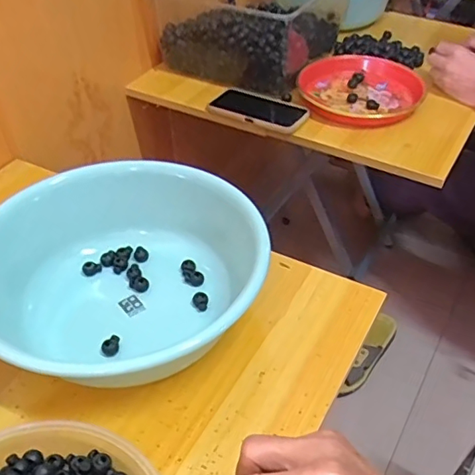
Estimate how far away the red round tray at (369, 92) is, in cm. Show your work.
Endpoints: (296, 87), (426, 87)
Real size ≈ 22.3 cm
Apparent size = 426 − 296 = 130 px
Focal length ≈ 510 px
Distance = focal length × real size ÷ apparent size = 510 × 22.3 ÷ 130 = 87.5 cm
